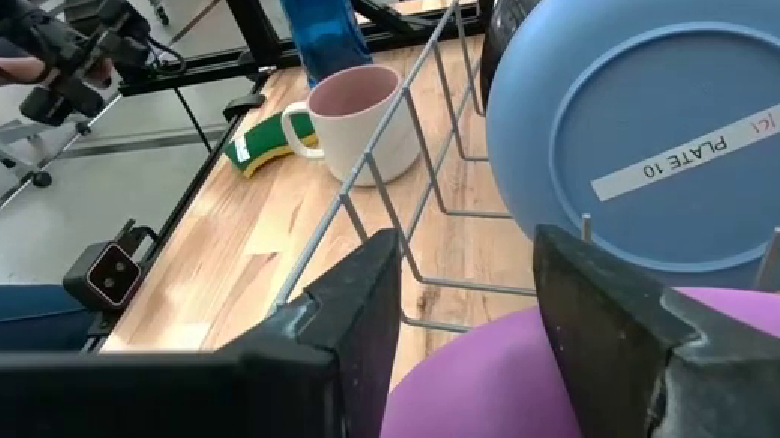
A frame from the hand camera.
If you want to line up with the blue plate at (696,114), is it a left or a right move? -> Right
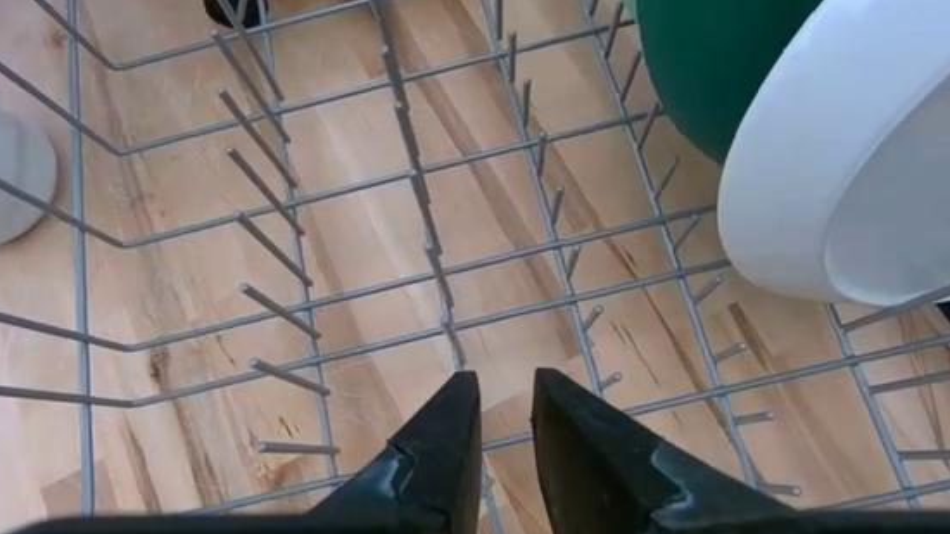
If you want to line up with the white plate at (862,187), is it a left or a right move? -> Right
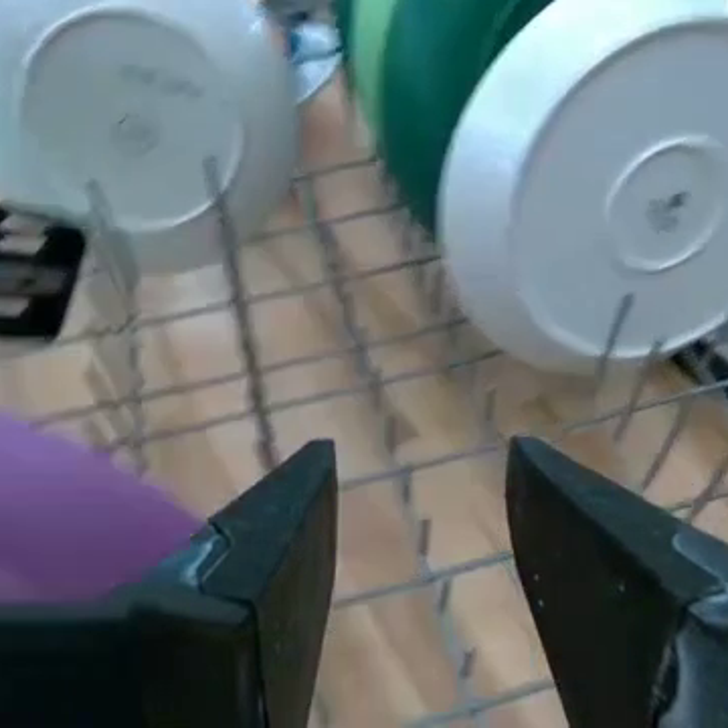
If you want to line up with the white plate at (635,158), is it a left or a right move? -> Right
